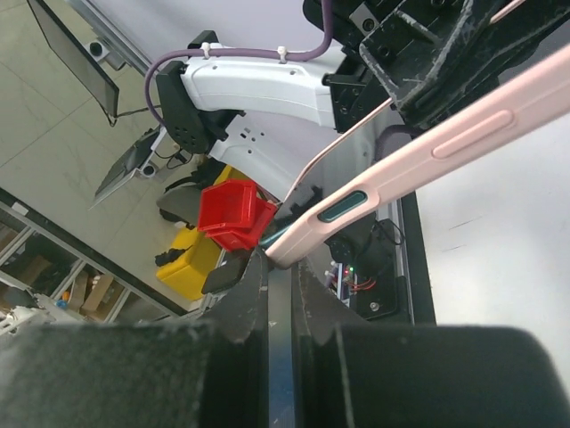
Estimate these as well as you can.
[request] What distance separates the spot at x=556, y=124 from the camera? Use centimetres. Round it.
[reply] 53
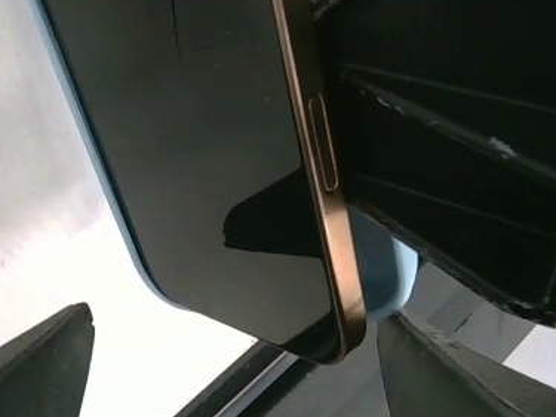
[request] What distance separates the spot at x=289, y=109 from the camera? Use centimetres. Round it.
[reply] 10
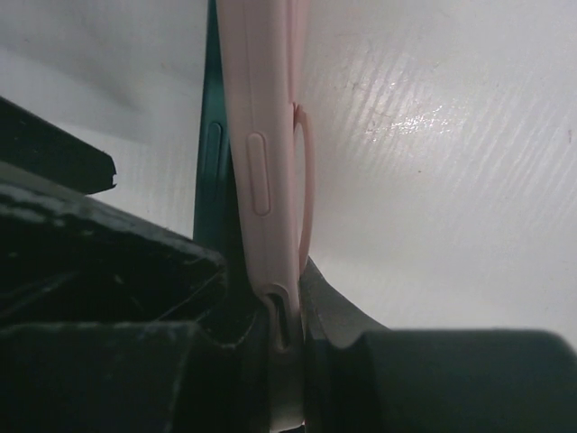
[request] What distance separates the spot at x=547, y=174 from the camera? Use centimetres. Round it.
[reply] 14
